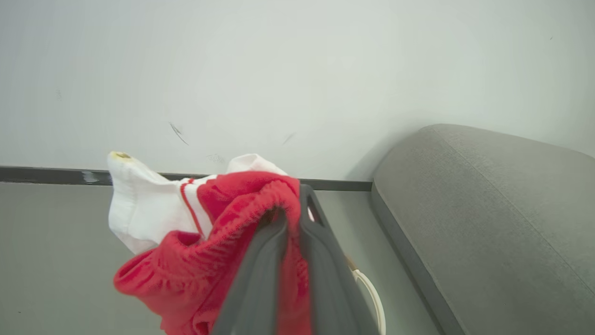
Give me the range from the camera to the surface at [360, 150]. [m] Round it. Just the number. 0.67
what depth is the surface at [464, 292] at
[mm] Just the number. 440
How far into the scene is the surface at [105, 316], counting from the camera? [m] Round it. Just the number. 0.37
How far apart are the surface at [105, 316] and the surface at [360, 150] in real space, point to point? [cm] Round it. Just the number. 66
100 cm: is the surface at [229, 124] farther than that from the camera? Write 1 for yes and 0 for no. 0
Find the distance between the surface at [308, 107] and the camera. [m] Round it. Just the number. 0.53
